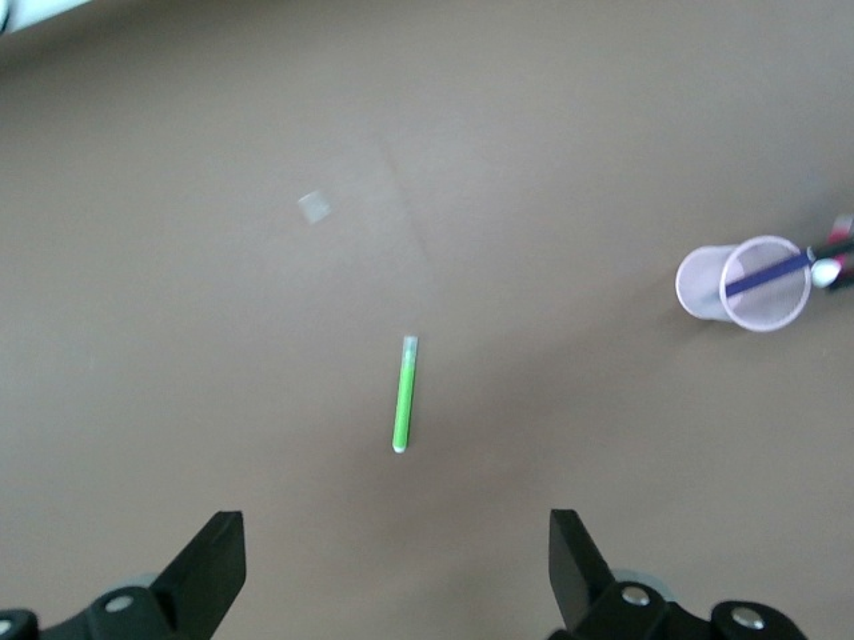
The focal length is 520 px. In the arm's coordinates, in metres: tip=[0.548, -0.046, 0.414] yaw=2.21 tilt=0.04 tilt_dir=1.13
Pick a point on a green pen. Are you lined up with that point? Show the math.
Green pen: pixel (410, 343)
Where the gripper would land: (414, 335)
Error right in the image ≈ -0.005 m
Error up in the image ≈ -0.009 m
Image right, in the arm's axes = (cos(yaw), sin(yaw)) = (cos(2.21), sin(2.21)) = (-0.597, 0.803)
Image up, in the arm's axes = (-sin(yaw), cos(yaw)) = (-0.803, -0.597)
Move = error right × image right + error up × image up = -0.005 × (-0.597, 0.803) + (-0.009) × (-0.803, -0.597) = (0.010, 0.001) m
Goal = tip + move = (0.548, -0.046) + (0.010, 0.001) = (0.558, -0.045) m
Distance to move = √(0.010² + 0.001²) = 0.010 m
Lined up (within 0.02 m)? 0.010 < 0.02, so yes
